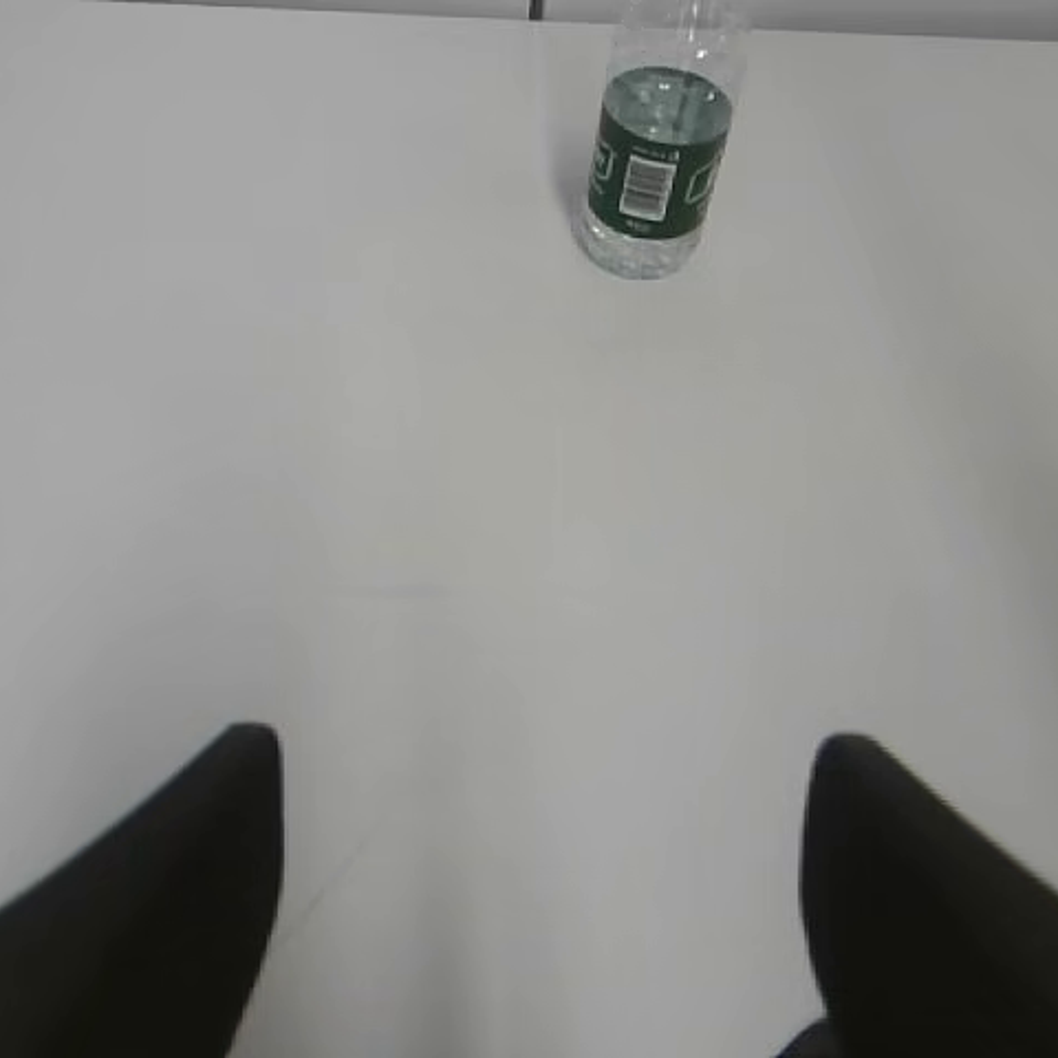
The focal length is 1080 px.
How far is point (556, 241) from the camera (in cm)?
55.4
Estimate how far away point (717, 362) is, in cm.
50.2
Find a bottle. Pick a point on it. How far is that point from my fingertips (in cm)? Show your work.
Where the fingertips would meet: pixel (556, 778), depth ≈ 12.0 cm
Bottle: pixel (679, 56), depth ≈ 45.1 cm
Ahead = object depth − fingertip depth = 45.1 − 12.0 = 33.1 cm
Right of the fingertips ≈ 5.7 cm
Down from the fingertips ≈ -21.3 cm
Total distance = √(ahead² + right² + down²) = √(33.1² + 5.7² + (-21.3)²) = 39.8 cm
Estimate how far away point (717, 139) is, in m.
0.48
